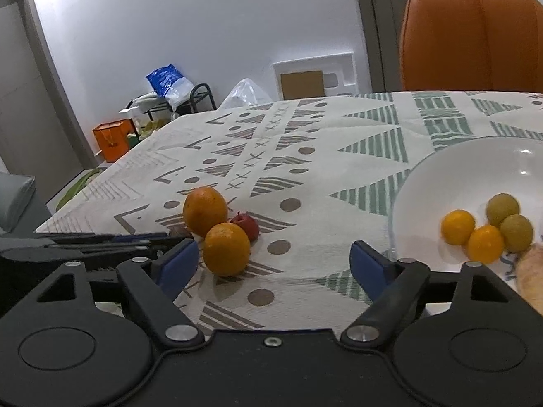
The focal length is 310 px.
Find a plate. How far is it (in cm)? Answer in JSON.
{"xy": [460, 176], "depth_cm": 21.3}
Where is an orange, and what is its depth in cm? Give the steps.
Location: (226, 251)
Opposite edges: (226, 222), (226, 276)
Apparent size = 276 - 222 = 54 px
Physical size ≈ 3.9 cm
Distance from the camera = focal length * physical size / apparent size = 310 * 3.9 / 54 = 22.4 cm
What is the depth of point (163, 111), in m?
2.021
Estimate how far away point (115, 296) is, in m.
0.078
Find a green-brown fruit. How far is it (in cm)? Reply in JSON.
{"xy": [502, 206], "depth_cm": 17.0}
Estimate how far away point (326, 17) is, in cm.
149.1
